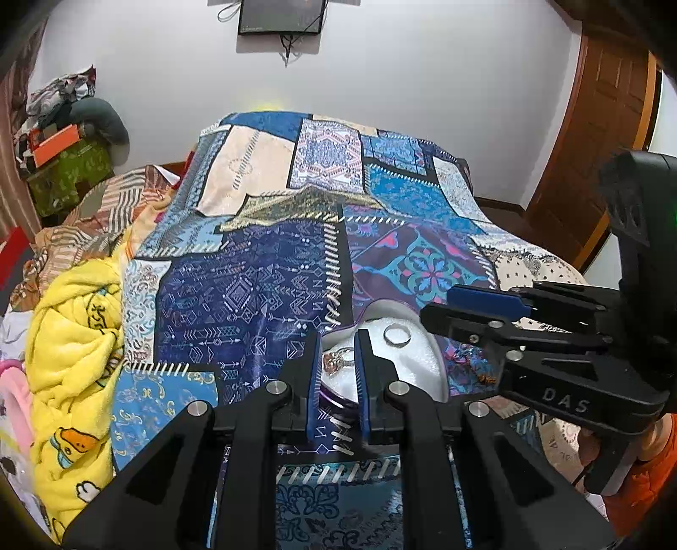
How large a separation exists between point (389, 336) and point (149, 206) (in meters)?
0.559

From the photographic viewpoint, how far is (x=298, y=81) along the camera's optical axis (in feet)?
3.502

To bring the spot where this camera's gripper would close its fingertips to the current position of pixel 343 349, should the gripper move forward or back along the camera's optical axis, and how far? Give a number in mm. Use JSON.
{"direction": "forward", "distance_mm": 53}

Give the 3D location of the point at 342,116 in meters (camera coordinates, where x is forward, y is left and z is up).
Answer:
(1.256, -0.018, 0.864)

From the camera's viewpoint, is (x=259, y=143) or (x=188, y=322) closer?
(x=188, y=322)

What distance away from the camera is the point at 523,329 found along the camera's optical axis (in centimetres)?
9.7

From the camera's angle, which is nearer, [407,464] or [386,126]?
[407,464]

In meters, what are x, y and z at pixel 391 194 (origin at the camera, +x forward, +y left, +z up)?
(0.577, -0.120, 0.182)

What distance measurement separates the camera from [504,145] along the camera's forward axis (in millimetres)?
1463

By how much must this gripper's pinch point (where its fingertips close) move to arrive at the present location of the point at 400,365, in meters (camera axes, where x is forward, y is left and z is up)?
(0.046, -0.045, -0.032)

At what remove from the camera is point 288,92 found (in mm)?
1106

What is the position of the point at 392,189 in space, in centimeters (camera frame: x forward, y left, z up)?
(58.9, -12.7, 19.8)

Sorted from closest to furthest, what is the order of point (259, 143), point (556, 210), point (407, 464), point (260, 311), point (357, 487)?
point (407, 464) → point (357, 487) → point (260, 311) → point (259, 143) → point (556, 210)

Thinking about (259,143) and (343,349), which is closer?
(343,349)

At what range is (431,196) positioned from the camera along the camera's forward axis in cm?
61.2

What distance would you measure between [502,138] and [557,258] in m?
1.599

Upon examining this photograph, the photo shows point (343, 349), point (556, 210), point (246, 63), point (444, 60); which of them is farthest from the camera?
point (556, 210)

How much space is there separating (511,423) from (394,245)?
0.230 metres

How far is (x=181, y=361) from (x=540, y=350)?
27.6 cm

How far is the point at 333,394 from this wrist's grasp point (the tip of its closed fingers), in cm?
5.5

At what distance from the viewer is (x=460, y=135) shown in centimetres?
139.9

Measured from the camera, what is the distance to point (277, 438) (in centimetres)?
6.5

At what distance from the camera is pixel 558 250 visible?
146.3 cm

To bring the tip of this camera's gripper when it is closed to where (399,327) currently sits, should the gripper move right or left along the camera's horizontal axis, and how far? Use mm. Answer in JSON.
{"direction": "right", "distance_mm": 48}

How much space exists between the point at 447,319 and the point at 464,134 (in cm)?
174.9

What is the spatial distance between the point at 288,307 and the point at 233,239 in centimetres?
13.3

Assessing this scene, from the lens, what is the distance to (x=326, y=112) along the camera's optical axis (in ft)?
4.014
